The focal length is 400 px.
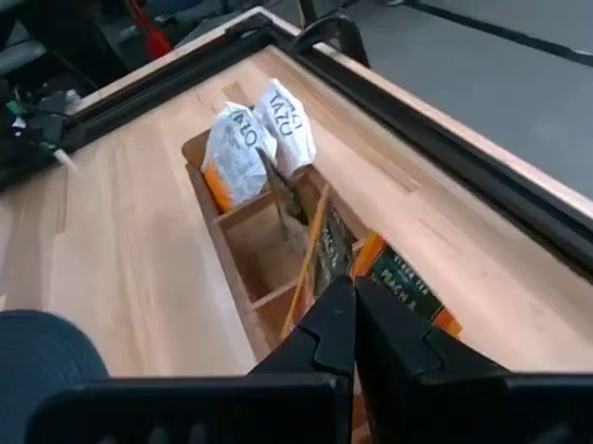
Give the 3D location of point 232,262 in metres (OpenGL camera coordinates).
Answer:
(-0.035, -0.023, -0.229)

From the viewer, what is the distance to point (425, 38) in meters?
2.274

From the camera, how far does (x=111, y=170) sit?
47.1 cm

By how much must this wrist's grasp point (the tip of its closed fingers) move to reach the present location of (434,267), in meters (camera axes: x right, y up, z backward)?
(0.065, -0.008, -0.125)

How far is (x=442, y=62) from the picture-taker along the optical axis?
202.6 cm

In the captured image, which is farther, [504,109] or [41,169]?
[504,109]

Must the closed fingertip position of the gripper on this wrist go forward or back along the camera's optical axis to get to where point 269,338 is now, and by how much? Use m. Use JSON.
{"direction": "forward", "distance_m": 0.082}

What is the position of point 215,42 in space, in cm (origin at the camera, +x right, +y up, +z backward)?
(-11.6, 26.1, -58.5)

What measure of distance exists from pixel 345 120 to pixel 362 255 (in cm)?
20.8

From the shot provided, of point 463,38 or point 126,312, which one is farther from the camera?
point 463,38

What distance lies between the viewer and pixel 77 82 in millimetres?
839

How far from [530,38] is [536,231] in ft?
7.037

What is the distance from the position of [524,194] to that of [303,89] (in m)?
0.279

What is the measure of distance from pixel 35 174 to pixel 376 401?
593 mm

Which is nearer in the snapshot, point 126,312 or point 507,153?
point 507,153

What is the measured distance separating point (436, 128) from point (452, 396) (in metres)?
0.283

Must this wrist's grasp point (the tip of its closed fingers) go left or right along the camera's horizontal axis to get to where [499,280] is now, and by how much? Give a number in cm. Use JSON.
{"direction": "right", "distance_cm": 9.5}

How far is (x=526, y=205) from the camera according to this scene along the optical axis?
0.224m

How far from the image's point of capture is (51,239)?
16.19 inches

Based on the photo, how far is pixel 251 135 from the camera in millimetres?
258

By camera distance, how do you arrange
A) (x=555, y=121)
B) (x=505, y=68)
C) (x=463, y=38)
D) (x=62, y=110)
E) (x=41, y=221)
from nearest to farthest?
(x=41, y=221) → (x=62, y=110) → (x=555, y=121) → (x=505, y=68) → (x=463, y=38)

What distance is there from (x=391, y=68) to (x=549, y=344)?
2.218 meters

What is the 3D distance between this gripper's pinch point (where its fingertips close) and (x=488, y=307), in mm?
131

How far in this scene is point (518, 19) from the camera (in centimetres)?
204.6

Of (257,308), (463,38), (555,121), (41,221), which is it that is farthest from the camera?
(463,38)

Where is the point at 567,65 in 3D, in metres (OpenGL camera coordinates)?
(1.178, 0.680, -1.655)

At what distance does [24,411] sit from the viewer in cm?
27.0
